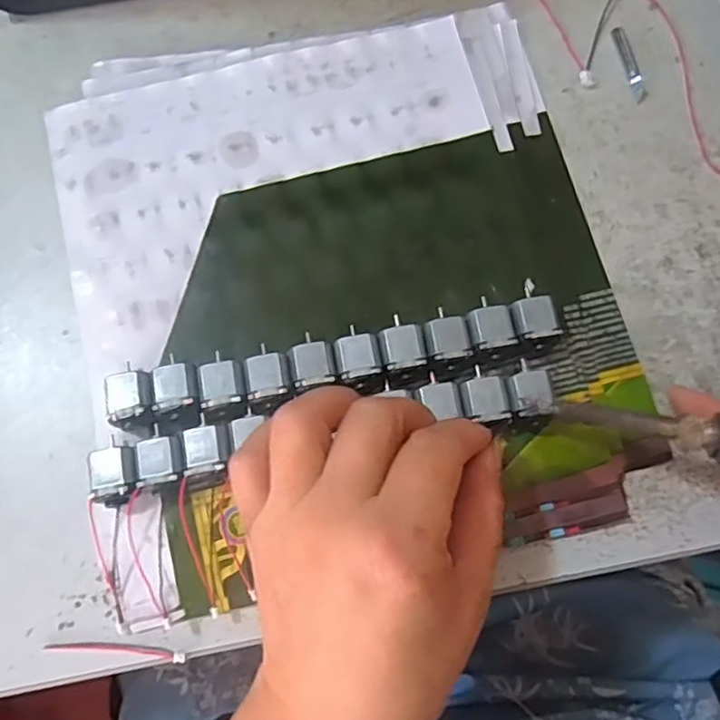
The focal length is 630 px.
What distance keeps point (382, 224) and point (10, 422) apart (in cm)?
19.0

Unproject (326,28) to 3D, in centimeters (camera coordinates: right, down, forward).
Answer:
(-1.7, -17.3, 33.0)

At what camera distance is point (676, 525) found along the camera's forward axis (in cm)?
26.9

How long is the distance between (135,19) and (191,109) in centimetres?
7.0

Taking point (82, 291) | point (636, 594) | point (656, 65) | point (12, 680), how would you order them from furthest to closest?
1. point (636, 594)
2. point (656, 65)
3. point (82, 291)
4. point (12, 680)

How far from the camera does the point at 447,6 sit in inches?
13.03

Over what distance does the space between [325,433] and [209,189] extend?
152mm

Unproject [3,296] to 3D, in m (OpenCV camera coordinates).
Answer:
(-0.167, -0.030, 0.296)

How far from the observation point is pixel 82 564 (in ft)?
0.872

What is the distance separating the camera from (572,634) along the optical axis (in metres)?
0.412

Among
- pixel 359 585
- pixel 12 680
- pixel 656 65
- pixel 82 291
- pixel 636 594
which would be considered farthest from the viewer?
pixel 636 594

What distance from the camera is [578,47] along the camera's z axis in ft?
1.063

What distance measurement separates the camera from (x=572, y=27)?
1.069 ft

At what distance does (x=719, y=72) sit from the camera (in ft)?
1.052

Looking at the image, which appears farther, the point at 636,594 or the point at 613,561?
the point at 636,594

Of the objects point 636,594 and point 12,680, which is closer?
point 12,680

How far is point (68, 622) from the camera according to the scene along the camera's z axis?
26.0 cm

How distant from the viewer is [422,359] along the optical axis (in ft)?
0.875

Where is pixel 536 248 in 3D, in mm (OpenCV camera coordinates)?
(82, -52, 294)

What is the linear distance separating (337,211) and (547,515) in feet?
0.543

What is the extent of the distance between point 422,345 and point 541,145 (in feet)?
0.409

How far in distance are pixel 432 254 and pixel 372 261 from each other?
0.028 m
